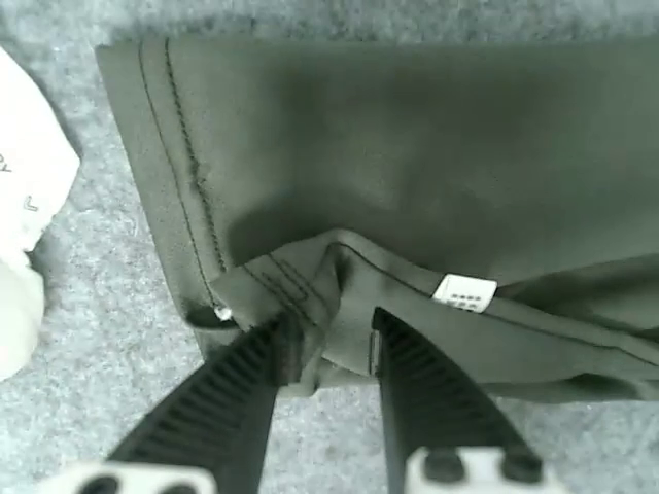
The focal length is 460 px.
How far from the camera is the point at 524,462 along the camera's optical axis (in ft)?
0.25

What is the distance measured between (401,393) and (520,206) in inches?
2.81

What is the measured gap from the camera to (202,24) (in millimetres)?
127

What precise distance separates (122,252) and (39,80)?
5.7 cm

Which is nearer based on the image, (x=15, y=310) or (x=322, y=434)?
(x=15, y=310)

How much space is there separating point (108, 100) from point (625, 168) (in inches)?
5.98

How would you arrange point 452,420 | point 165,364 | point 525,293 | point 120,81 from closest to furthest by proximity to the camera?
1. point 452,420
2. point 120,81
3. point 525,293
4. point 165,364

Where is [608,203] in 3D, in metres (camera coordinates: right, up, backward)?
(0.084, 0.014, -0.139)

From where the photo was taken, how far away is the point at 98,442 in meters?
0.20

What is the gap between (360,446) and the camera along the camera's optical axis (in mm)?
206

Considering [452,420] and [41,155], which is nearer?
[452,420]

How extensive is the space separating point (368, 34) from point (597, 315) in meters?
0.12

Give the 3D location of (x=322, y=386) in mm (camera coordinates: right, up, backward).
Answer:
(-2, -53, -177)

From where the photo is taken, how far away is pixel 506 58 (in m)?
0.13

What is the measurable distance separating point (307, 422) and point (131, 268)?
0.10m

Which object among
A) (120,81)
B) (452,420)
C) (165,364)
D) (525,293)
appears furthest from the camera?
(165,364)

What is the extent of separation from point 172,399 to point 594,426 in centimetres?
19.5

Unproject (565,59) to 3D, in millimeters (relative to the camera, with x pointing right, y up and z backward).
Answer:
(66, 53, -129)

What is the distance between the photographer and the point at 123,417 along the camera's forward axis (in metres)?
0.19

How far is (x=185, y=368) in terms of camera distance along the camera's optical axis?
183 millimetres

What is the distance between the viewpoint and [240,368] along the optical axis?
105mm

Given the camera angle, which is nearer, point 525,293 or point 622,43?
point 622,43

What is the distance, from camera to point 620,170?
137mm
